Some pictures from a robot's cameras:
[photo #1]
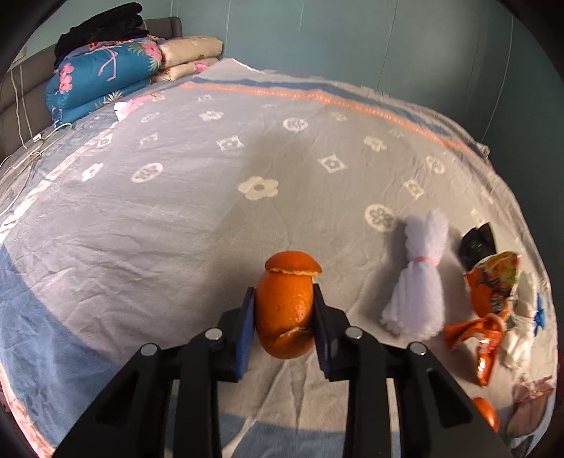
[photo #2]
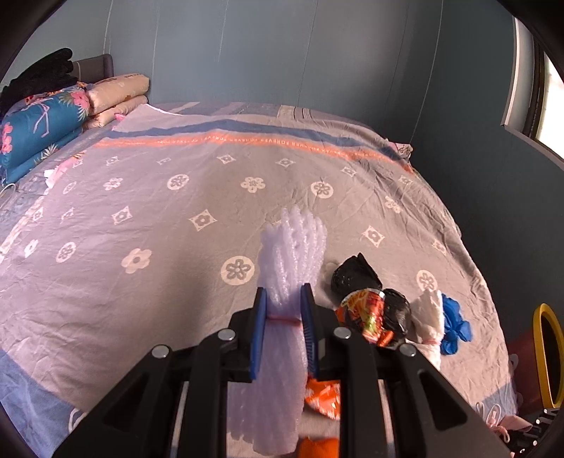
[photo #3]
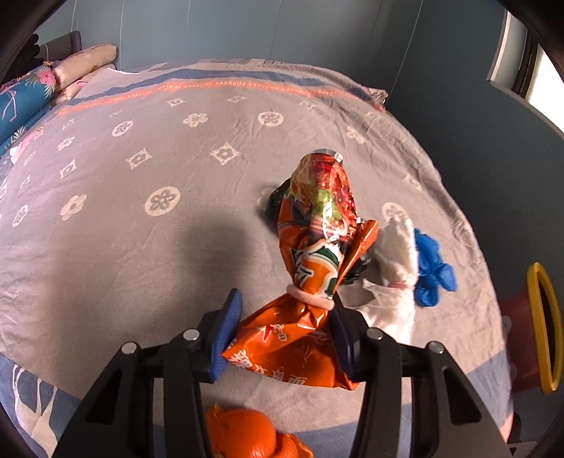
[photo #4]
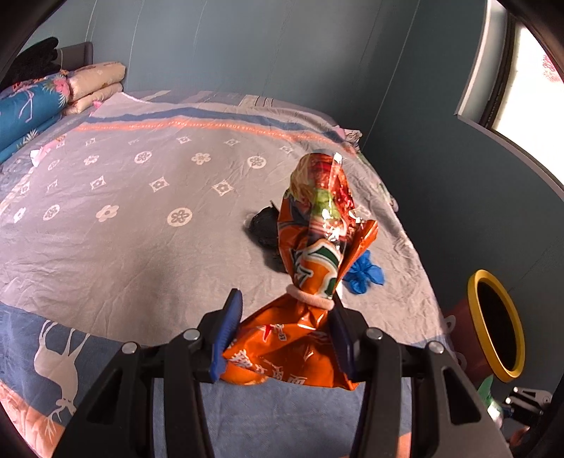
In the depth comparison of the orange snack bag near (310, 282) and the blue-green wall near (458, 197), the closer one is the orange snack bag.
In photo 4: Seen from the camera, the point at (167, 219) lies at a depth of 32.8 cm.
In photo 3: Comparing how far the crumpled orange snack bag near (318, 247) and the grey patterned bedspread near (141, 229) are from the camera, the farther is the grey patterned bedspread.
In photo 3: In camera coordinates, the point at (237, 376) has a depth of 13.1 cm.
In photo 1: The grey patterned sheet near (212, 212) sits 21.5 cm from the camera.
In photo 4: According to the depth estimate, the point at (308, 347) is 9.4 cm from the camera.
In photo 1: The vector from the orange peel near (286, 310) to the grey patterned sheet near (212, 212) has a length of 15.1 cm.
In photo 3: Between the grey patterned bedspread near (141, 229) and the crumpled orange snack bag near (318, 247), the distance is 19.0 cm.
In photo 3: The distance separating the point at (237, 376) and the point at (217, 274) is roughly 8.7 cm.
